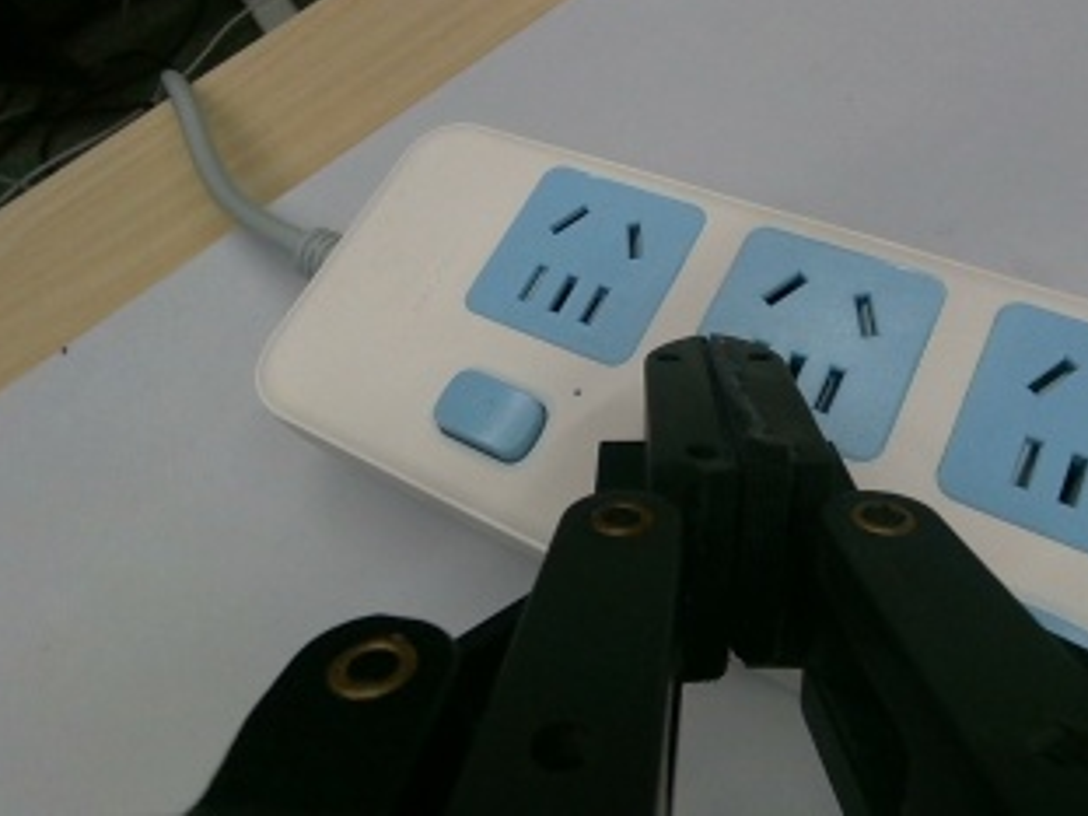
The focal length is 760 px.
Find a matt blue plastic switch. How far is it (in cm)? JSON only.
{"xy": [488, 411], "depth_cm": 12.3}
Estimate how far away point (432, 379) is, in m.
0.130
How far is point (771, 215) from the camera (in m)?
0.133
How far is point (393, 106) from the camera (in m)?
0.236
